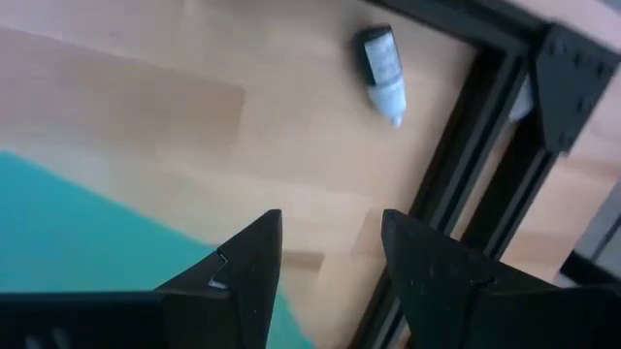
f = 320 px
Query: How far is it from the point at <471, 177> over to the point at <69, 212> (m)? Round it. Reply in plain English.
Result: Roughly 0.21 m in a straight line.
Query: camera to the point at <69, 212> distance pls
Use m. Round it. Reply in plain English.
Result: Roughly 0.15 m from the viewpoint.
Query: How far is the point at <351, 331> away from the point at <406, 34> (m)? Round it. Reply in plain English.
Result: I get 0.21 m.
